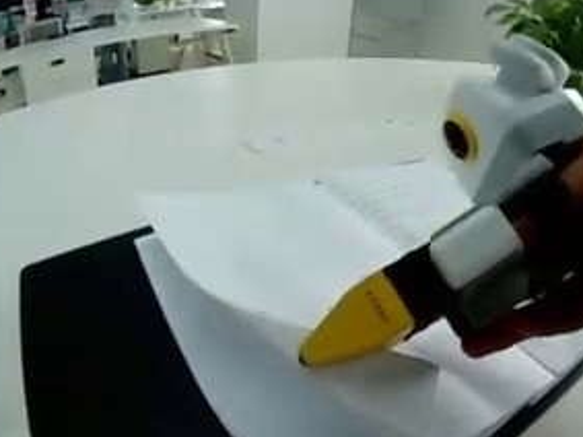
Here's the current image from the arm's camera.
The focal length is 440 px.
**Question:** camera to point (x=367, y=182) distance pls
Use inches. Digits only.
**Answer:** 18

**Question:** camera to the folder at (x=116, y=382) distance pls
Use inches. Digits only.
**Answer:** 9

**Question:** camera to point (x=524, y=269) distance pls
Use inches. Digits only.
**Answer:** 6

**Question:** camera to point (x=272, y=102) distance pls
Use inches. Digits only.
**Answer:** 30

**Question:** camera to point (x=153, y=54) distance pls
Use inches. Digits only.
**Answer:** 179

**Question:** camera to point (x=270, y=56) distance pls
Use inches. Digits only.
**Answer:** 113

